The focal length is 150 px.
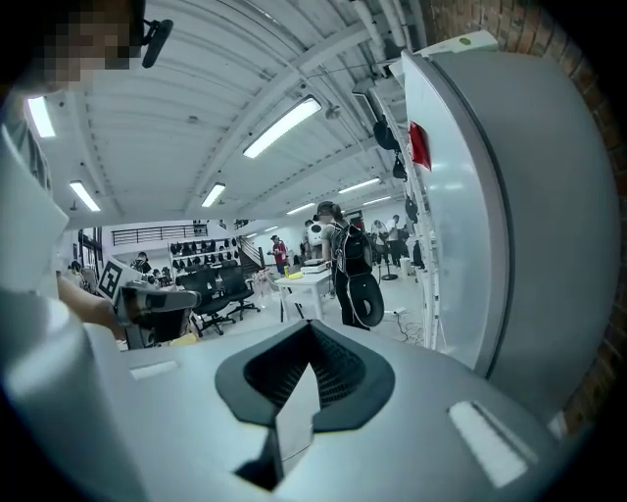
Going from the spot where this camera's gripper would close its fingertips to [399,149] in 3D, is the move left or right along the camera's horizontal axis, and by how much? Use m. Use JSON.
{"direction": "right", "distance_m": 0.498}

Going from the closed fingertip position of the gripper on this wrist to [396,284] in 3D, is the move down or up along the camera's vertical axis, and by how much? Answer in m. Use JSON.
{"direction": "down", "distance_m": 0.700}

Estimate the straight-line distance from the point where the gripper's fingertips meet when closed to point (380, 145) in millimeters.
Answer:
985

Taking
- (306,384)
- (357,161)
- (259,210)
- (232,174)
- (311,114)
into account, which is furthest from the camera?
(259,210)

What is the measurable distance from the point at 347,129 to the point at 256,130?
4.820 ft

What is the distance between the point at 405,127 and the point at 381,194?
431.9cm

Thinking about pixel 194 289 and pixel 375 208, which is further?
pixel 375 208

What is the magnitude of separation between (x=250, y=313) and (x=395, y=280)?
10.548 feet

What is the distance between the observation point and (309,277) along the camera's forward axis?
5.067 ft

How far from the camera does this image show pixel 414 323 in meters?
1.47

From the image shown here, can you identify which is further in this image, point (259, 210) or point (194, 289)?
point (259, 210)

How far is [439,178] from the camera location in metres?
0.33

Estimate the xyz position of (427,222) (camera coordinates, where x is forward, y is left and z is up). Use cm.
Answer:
(60.9, -55.0, 13.2)

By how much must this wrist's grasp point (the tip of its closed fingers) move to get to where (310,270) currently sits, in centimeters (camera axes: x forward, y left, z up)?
(161.4, 3.9, -19.1)

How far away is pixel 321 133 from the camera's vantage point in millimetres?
2106

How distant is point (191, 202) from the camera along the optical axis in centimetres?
292.4

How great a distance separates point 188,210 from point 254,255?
7.778 feet

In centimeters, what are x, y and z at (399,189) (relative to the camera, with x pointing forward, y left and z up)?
(413.4, -270.1, 189.3)

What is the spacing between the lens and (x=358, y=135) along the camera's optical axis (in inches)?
87.81

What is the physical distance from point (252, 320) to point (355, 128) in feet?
12.36

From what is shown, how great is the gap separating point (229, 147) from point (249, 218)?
2.93 m

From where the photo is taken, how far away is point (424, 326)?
125.2 cm

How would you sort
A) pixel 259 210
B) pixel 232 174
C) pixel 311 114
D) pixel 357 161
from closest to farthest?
pixel 311 114
pixel 232 174
pixel 357 161
pixel 259 210

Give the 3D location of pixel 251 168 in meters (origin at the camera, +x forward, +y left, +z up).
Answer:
(2.692, 1.290, 1.672)

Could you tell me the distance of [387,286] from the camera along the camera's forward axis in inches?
112.69

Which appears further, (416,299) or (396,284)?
(396,284)

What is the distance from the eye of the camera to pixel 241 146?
197.8 cm
